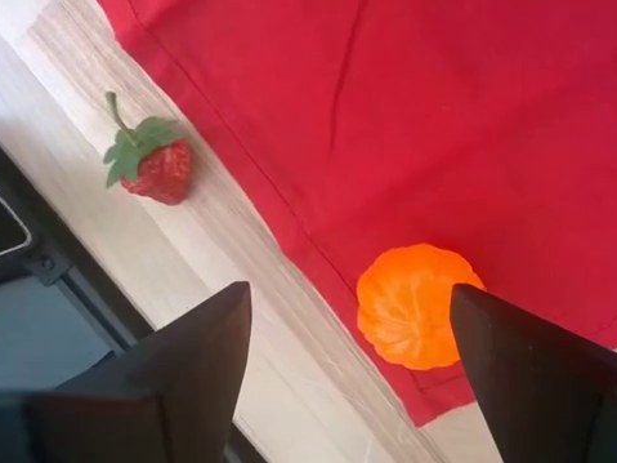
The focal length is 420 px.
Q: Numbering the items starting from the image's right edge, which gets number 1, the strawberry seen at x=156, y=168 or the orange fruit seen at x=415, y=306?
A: The orange fruit.
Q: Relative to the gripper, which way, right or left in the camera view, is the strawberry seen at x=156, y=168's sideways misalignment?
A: Left.
